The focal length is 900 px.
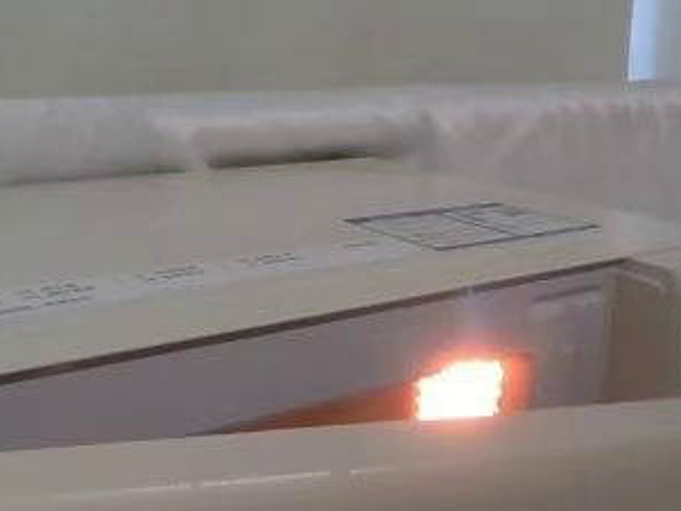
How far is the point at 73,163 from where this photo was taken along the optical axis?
48.6 cm

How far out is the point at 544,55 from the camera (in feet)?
2.974

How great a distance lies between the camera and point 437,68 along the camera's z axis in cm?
81.0

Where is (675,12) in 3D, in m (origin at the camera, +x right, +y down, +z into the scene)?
(0.376, -0.273, 1.009)

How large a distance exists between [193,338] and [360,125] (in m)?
0.381

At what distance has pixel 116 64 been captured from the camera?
1.989 feet

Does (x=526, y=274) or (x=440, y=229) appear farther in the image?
(x=440, y=229)

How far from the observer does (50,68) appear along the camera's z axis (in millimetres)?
579

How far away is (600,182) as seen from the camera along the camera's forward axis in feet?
2.483

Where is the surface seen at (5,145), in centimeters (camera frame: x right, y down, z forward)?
(-17.4, -5.7, 46.6)

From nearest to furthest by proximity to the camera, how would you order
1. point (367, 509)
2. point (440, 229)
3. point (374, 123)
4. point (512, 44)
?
point (367, 509) < point (440, 229) < point (374, 123) < point (512, 44)

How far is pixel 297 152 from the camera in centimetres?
56.7

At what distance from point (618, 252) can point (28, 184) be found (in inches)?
12.00

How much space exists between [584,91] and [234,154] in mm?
334

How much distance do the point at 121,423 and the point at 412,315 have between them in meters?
0.096

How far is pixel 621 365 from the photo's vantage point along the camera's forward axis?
13.04 inches

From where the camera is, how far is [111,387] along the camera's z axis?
0.724 ft

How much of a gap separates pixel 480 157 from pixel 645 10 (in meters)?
0.475

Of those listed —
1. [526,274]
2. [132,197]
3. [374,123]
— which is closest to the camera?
[526,274]

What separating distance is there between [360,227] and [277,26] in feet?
1.173

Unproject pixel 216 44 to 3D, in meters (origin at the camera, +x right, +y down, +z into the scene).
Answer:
(-0.090, -0.153, 0.653)

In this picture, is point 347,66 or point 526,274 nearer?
point 526,274

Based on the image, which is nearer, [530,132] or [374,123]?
[374,123]
